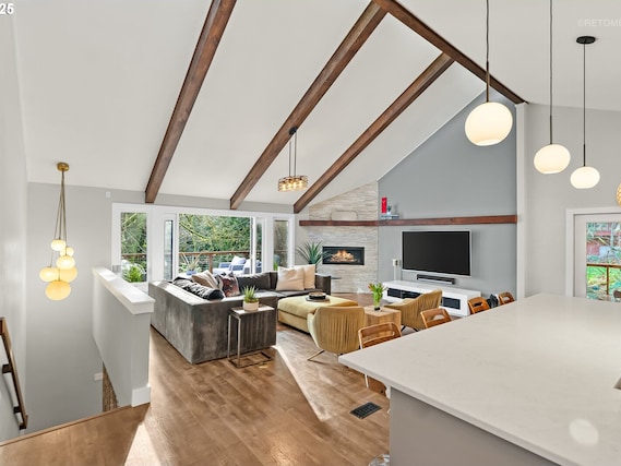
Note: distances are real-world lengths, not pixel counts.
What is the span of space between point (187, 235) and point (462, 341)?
10197 millimetres

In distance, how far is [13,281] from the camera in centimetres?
377

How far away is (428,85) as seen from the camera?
18.3 ft

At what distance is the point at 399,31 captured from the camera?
14.7ft

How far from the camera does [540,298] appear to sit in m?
3.29

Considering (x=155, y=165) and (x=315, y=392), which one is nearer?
(x=315, y=392)

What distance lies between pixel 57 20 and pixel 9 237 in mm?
2096

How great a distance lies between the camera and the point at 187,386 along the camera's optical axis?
3.48m

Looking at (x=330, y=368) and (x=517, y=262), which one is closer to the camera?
(x=330, y=368)

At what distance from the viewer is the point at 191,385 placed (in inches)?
138

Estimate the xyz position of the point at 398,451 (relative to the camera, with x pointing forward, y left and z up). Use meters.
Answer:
(1.54, -0.39, -0.97)

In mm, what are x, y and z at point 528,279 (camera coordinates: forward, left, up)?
(5718, -3599, -774)

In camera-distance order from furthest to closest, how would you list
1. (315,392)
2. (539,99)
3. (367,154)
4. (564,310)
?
(367,154), (539,99), (315,392), (564,310)

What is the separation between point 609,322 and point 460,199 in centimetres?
464

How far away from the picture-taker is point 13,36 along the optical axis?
3.30 meters

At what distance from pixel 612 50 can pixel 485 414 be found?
123 inches

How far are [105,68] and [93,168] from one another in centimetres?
203

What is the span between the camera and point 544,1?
92.9 inches

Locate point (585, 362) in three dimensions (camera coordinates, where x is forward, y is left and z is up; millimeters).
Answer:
(1645, -1307, -617)

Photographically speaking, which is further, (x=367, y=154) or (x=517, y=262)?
(x=367, y=154)

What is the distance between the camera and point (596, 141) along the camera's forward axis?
16.2 feet

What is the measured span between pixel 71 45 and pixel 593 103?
19.5 feet

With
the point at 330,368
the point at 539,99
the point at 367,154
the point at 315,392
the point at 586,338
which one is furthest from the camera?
the point at 367,154
